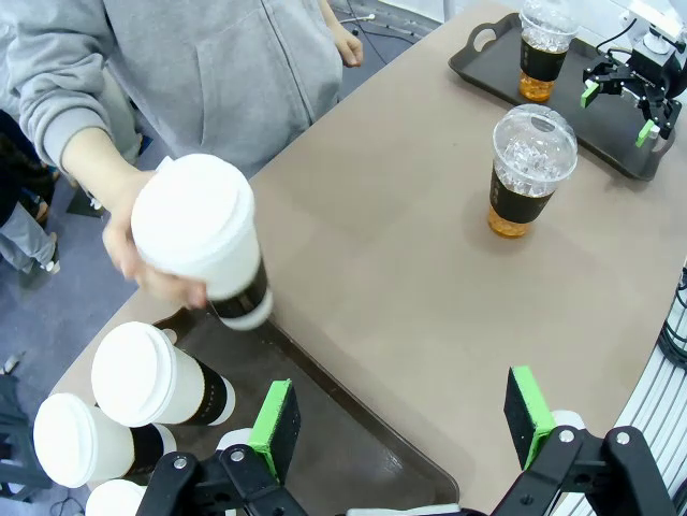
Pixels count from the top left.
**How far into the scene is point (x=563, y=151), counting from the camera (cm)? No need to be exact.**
The camera is 33 cm from point (x=563, y=151).

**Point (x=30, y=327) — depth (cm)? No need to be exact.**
Estimated at 161 cm.

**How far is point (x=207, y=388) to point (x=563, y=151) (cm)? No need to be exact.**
Close to 42 cm.

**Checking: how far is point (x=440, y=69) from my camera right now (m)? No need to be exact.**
About 0.61 m.

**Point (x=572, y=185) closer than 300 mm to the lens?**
No

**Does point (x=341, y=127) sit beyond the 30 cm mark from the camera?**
Yes

